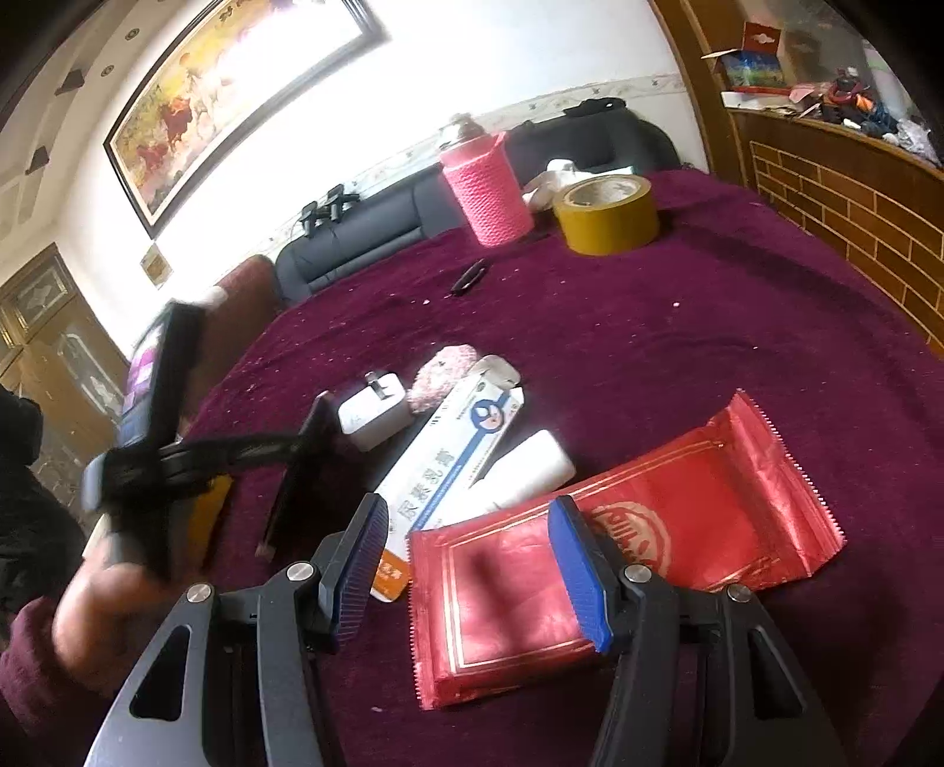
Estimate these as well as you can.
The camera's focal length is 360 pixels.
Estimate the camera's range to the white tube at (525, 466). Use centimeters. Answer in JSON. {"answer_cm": 15}
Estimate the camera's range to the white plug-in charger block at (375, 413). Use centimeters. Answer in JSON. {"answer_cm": 23}
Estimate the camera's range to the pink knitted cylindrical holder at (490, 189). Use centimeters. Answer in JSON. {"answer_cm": 37}
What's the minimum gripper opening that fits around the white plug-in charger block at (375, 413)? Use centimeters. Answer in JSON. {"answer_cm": 5}
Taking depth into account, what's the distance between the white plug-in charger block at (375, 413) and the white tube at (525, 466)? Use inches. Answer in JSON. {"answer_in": 5}
